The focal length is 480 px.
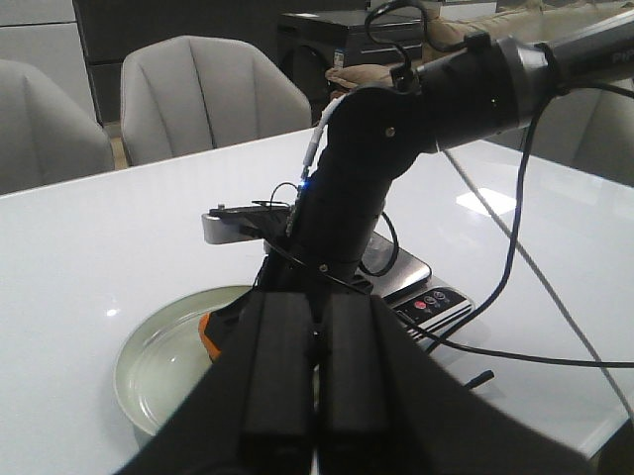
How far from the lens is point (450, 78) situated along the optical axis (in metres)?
0.297

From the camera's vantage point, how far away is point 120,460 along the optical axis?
367mm

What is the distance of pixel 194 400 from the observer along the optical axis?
0.077 meters

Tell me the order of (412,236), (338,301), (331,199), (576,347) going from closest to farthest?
(338,301) < (331,199) < (576,347) < (412,236)

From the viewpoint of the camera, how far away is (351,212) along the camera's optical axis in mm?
324

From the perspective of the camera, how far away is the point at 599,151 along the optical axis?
3.541ft

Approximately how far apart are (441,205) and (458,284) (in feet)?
0.688

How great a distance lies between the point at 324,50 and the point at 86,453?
6.590 feet

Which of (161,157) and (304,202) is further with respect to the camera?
(161,157)

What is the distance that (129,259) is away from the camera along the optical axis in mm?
619

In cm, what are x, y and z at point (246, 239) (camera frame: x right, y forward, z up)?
(-5.5, 37.1, -1.9)

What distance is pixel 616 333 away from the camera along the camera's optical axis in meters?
0.503

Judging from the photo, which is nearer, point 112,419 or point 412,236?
point 112,419

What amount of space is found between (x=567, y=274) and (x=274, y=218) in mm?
410

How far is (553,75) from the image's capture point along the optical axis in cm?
29.7

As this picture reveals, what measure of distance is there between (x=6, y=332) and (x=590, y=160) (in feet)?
3.710

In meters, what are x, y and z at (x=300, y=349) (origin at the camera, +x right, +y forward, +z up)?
(-0.003, 0.090, -0.025)
